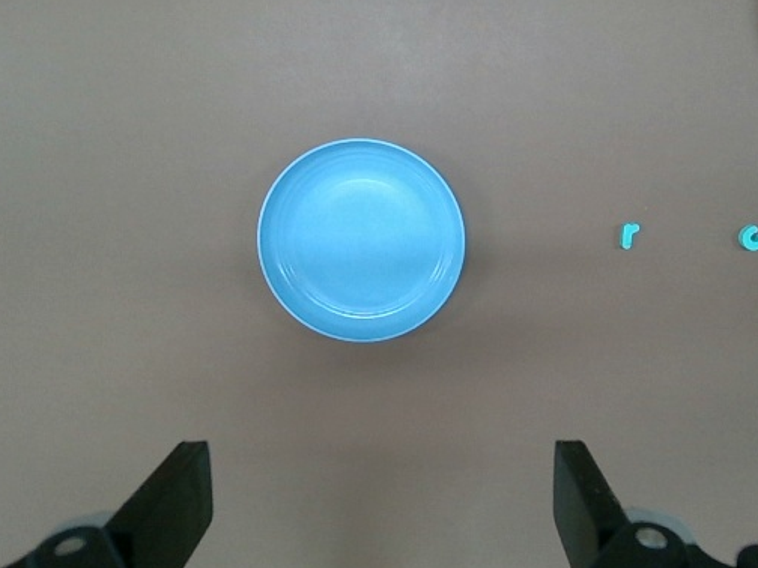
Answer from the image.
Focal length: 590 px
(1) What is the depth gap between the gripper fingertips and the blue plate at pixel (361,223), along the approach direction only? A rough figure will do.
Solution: 0.41 m
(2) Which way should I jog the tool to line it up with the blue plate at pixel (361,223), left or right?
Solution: left
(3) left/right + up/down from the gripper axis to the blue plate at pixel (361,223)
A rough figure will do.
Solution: left by 0.05 m, up by 0.04 m
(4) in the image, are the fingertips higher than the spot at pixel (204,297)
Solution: no
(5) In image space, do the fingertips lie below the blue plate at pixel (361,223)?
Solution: yes
